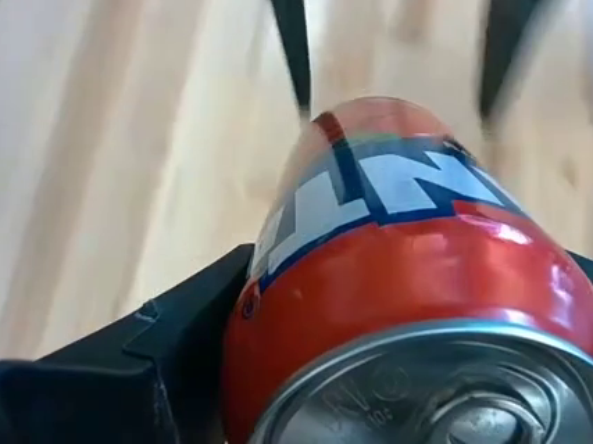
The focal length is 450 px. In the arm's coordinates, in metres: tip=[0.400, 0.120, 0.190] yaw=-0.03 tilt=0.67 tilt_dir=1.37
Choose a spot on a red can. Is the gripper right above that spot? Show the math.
Red can: at (422, 290)
Going straight down, the gripper lands at: (405, 270)
Error right in the image ~ -0.008 m (measured parallel to the ground, though from here the point appears right of the landing spot)
Error up in the image ~ -0.009 m
Image right, in the arm's axes = (cos(yaw), sin(yaw)) = (cos(-0.03), sin(-0.03)) = (1.000, -0.030)
Image up, in the arm's axes = (-sin(yaw), cos(yaw)) = (0.030, 1.000)
Move = error right * image right + error up * image up = -0.008 * (1.000, -0.030) + (-0.009) * (0.030, 1.000) = (-0.008, -0.009) m
Goal = tip + move = (0.400, 0.120) + (-0.008, -0.009) = (0.392, 0.111) m
Length of the move = sqrt((-0.008)**2 + (-0.009)**2) = 0.012 m
Lined up (within 0.02 m)? 0.012 < 0.02, so yes
